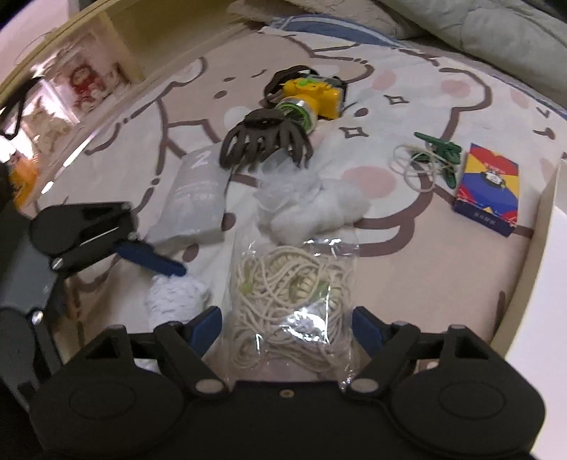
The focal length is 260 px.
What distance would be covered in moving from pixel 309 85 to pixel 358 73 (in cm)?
12.3

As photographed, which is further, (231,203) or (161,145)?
(161,145)

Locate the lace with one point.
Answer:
[174,297]

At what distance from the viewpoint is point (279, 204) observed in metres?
0.189

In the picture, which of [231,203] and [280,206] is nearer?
[280,206]

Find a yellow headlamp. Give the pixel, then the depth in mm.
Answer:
[312,96], 273 mm

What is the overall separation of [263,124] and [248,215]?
0.091 metres

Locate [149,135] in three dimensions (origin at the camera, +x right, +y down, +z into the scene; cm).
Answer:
(-21.8, -17.0, 34.3)

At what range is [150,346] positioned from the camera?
77 millimetres

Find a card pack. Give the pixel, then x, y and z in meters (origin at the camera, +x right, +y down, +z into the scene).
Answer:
(487, 189), at (0.170, -0.047, 0.175)

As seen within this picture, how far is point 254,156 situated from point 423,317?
0.198 m

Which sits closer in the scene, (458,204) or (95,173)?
(458,204)

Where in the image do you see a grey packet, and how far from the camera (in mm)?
(197, 198), 229 mm

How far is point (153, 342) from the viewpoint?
7.8 centimetres

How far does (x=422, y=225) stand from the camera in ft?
0.621

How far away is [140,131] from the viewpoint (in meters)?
0.354

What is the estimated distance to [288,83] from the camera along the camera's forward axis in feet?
0.937

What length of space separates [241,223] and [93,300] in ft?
0.610

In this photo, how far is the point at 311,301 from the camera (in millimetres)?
136

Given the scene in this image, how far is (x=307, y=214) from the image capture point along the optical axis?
0.182 metres

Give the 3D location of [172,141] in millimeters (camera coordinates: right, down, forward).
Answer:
(-164, -146, 324)
